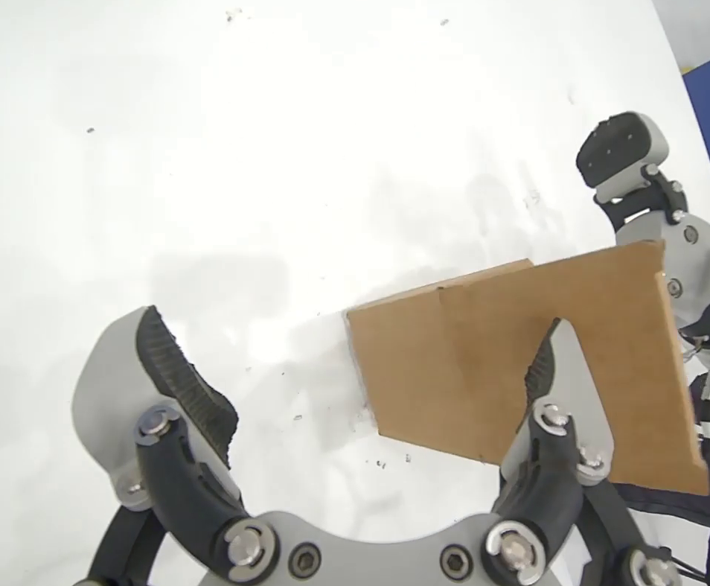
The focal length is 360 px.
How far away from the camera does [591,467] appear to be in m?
0.070

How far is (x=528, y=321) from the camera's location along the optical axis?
12.2 centimetres

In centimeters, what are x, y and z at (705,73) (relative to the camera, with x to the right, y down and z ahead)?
(107.4, -68.4, 97.8)

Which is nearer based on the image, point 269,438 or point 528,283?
point 528,283

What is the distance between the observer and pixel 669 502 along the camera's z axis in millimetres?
735

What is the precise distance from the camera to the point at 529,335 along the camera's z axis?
0.123 m

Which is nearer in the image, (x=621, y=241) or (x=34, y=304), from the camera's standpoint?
(x=34, y=304)

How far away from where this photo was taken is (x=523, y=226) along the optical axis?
1.004 feet

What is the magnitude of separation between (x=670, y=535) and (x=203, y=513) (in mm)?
2203

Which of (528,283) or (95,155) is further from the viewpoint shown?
(95,155)

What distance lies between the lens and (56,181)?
0.184m

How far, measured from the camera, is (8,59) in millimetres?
181

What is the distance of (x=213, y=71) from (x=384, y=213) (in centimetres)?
13.5

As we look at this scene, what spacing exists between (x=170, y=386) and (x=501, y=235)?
0.910ft

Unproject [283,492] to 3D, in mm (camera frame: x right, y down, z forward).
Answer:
(-42, 117, 204)

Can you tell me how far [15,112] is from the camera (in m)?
0.180

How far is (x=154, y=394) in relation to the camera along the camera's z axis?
0.256ft

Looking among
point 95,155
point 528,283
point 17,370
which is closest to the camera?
point 528,283

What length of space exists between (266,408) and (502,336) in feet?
0.463

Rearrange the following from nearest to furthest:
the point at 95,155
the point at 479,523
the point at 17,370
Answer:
the point at 479,523 → the point at 17,370 → the point at 95,155

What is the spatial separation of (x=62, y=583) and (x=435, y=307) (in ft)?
0.731

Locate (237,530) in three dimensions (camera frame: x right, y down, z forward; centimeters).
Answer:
(-2.0, 4.1, 6.0)

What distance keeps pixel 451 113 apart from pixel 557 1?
231mm
